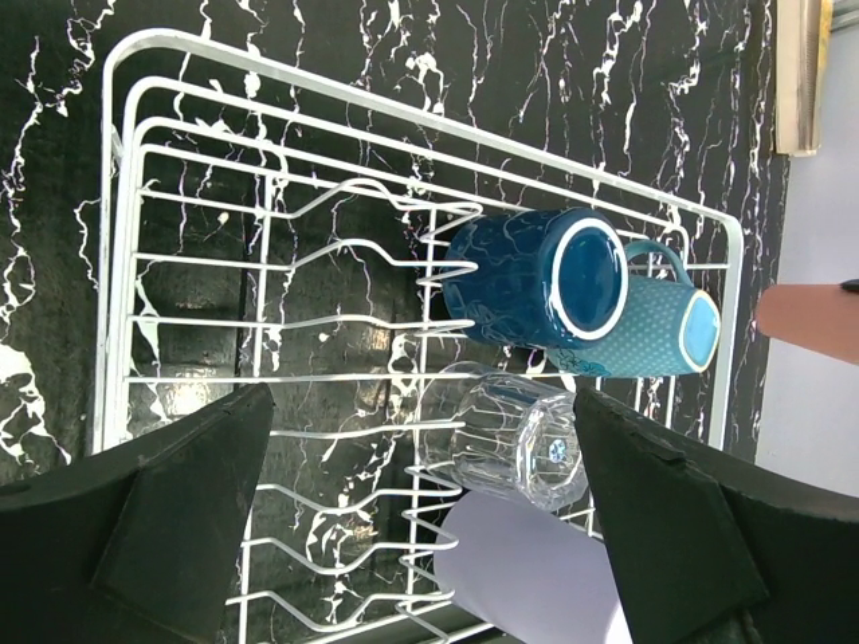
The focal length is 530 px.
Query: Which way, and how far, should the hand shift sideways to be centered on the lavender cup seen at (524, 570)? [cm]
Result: right by 5.5
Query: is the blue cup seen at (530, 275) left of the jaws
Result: no
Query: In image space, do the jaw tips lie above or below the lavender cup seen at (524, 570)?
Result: above
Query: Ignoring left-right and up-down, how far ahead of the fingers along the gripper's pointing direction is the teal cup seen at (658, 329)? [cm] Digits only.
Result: 13.7
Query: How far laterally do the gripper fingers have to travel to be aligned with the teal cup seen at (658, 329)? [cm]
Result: right by 14.8
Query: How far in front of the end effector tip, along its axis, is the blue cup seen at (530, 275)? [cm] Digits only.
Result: 12.8
